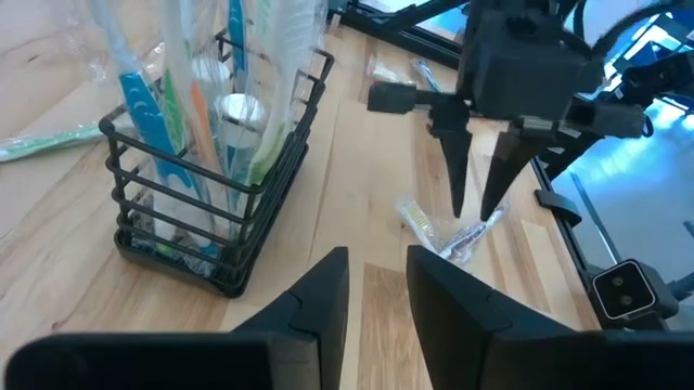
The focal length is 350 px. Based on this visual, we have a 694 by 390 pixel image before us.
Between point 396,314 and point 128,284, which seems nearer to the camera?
point 128,284

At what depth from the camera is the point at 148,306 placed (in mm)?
201

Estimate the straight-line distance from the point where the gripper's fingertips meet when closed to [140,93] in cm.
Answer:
11.6

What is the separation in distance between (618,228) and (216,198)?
8.701ft

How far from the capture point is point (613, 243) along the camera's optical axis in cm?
201.2

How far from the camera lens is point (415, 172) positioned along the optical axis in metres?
0.375

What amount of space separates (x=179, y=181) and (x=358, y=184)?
0.189 m

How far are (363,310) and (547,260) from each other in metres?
0.220

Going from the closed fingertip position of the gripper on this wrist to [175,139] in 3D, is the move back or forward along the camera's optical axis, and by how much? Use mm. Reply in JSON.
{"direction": "forward", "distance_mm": 44}

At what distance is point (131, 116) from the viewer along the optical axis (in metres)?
0.145

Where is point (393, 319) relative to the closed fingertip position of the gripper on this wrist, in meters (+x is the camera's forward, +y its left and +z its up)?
(0.141, -0.021, -0.067)

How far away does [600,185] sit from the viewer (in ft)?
8.116

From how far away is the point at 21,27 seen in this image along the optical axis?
313 millimetres

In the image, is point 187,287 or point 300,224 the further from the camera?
point 300,224

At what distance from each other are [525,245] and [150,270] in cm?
33.5

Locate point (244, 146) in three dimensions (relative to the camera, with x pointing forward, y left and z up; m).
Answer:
(0.171, 0.051, 0.025)

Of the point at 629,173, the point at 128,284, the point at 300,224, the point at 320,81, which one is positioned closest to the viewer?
the point at 128,284

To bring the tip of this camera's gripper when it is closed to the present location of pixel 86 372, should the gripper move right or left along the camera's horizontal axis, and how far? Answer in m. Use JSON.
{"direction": "left", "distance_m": 0.037}

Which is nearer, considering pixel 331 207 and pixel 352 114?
pixel 331 207

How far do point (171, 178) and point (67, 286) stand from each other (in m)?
0.100

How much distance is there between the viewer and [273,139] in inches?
5.65

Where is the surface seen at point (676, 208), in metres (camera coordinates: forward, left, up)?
(2.542, -2.392, -0.075)

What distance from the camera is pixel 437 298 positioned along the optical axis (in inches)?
3.11

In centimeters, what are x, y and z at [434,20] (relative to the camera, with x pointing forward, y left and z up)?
(67.9, -16.6, 34.7)

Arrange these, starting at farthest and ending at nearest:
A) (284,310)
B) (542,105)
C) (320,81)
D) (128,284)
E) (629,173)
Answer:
(629,173) > (320,81) > (128,284) > (542,105) > (284,310)

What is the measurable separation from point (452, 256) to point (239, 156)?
0.212m

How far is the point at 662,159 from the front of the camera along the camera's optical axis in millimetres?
3141
